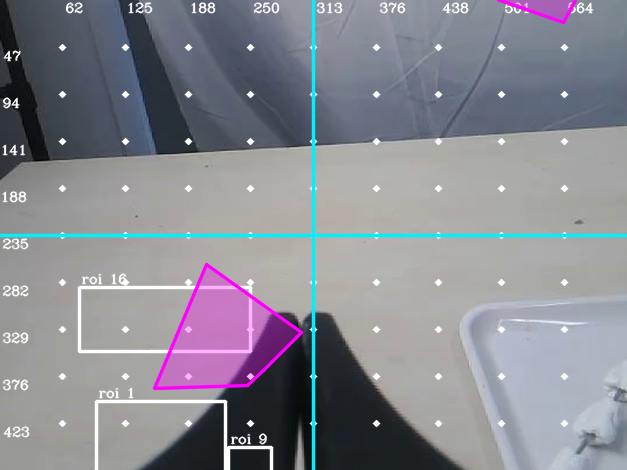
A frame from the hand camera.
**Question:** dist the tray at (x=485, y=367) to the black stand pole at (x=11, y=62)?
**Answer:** 0.736 m

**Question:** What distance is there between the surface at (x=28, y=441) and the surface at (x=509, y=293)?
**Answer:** 0.329 m

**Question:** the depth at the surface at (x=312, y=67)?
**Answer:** 0.826 m

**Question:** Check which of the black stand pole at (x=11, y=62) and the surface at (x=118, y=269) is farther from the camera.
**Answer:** the black stand pole at (x=11, y=62)

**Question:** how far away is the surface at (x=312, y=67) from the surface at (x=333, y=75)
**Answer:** 0.033 m

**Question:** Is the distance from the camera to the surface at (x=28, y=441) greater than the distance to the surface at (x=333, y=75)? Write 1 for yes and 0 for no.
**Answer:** 0

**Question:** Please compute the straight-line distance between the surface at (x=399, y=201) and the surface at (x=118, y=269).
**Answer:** 0.266 m

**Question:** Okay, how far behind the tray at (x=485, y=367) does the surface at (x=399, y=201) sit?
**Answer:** 0.200 m

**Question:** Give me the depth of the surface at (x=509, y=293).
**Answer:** 0.426 m

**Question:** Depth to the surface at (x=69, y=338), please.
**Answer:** 0.422 m

